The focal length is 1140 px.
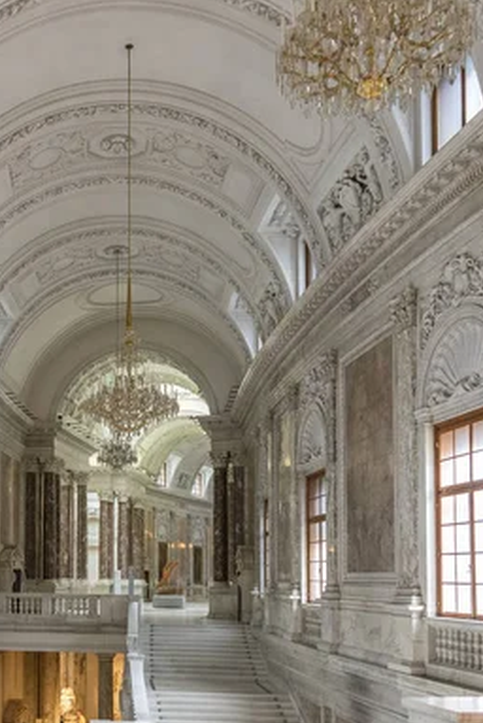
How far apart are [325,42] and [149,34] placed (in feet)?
28.4

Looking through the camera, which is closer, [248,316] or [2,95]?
[2,95]

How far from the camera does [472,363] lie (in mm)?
11355

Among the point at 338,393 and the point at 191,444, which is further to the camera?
the point at 191,444

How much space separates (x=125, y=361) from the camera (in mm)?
21629

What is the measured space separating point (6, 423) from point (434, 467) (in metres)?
16.8

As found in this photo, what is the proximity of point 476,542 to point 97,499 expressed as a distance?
31.0m

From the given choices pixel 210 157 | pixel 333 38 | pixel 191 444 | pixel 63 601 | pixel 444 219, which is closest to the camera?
pixel 333 38

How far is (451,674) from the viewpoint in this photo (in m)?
11.4

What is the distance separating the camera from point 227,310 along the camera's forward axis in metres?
26.1

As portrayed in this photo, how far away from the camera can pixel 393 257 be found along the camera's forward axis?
13696mm

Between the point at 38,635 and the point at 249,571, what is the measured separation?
5085mm

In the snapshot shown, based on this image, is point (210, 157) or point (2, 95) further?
point (210, 157)

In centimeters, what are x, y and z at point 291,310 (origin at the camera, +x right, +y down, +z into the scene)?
(80, -81, 1835)

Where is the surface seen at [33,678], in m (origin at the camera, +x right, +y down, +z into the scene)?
(-5.47, 8.31, 29.47)

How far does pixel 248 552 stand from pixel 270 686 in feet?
24.0

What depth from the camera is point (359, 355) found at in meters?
15.3

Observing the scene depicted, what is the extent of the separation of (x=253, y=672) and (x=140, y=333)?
1256 cm

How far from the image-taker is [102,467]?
40.1 meters

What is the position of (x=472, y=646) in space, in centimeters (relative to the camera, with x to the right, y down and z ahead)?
(224, 276, 1099)

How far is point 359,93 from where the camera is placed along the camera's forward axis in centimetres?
752

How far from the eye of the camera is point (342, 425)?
16.0m

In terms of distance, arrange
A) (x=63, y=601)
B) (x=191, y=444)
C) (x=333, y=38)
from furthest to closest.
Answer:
(x=191, y=444), (x=63, y=601), (x=333, y=38)
